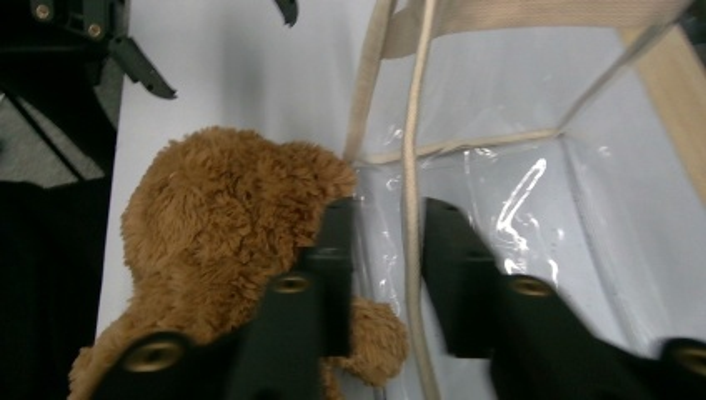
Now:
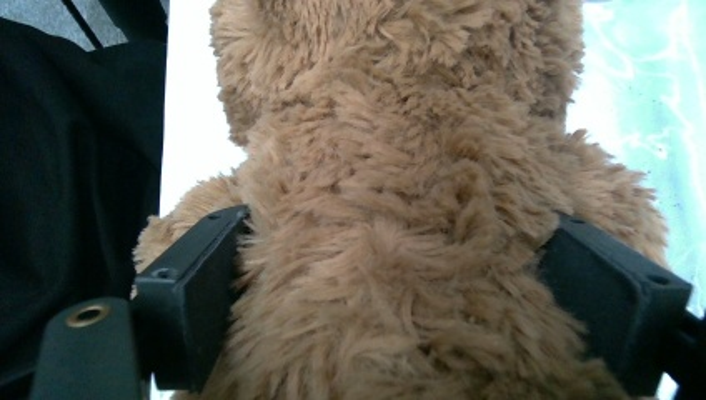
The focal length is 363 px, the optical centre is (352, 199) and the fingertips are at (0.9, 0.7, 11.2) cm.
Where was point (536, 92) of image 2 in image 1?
[292, 258]
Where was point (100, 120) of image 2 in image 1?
[61, 254]
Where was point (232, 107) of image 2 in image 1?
[133, 269]
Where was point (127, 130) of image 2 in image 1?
[80, 257]
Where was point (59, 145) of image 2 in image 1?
[27, 281]
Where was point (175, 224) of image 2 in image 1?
[95, 354]
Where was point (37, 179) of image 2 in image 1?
[8, 309]
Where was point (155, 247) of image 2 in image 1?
[80, 372]
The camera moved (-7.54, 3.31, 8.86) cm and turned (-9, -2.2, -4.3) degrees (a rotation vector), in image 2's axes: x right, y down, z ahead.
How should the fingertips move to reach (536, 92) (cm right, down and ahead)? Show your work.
Match in image 1: (292, 258)
Lens distortion: small
With the camera's turn undone = (292, 258) rotated by (9, 2.2, 4.3) degrees = (305, 196)
Shift in x = 305 - 536 = -231 px
Pixels from centre = 305 - 352 = -47 px
Depth = (focal length · move right - pixels from centre · move ahead) / shift = (363 · (-7.54) - (-47) · 8.86) / (-231) = (-2737.02 - (-416.42)) / (-231) = -2320.6 / (-231) = 10.0 cm
Right of the camera = (x - centre x) · depth / focal length = (536 - 352) · 10.0 / 363 = 5.1 cm
Down from the camera = (y - centre y) · depth / focal length = (92 - 199) · 10.0 / 363 = -2.9 cm
Offset = (right, down, depth) - fingertips = (5.1, -2.9, 10.0) - (0.9, 0.7, 11.2) = (4.2, -3.6, -1.2) cm
Would closing now pinch that exact spot? no
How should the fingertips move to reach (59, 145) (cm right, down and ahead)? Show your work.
Match in image 1: (27, 281)
Lens distortion: small
With the camera's turn undone = (27, 281) rotated by (9, 2.2, 4.3) degrees = (54, 198)
Shift in y = 198 - 145 = 53 px
Pixels from centre = 198 - 199 = -1 px
Depth = (focal length · move down - pixels from centre · move ahead) / shift = (363 · 3.31 - (-1) · 8.86) / 53 = (1201.53 - (-8.86)) / 53 = 1210.39 / 53 = 22.8 cm
Right of the camera ≈ -18.6 cm
Down from the camera ≈ -3.4 cm
Offset = (right, down, depth) - fingertips = (-18.6, -3.4, 22.8) - (0.9, 0.7, 11.2) = (-19.5, -4.1, 11.6) cm
Would closing now pinch that exact spot? no
